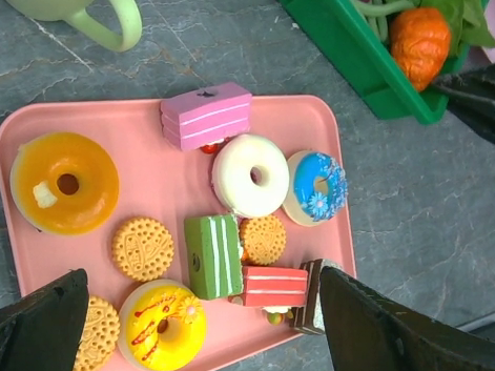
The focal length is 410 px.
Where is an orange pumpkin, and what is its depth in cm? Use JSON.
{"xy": [419, 31], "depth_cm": 38.5}
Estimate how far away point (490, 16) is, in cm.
56.4
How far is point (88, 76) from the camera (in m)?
0.299
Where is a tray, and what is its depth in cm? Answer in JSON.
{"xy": [165, 187], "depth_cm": 32.5}
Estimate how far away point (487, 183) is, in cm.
56.9
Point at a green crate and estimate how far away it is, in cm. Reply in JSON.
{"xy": [326, 15], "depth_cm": 36.6}
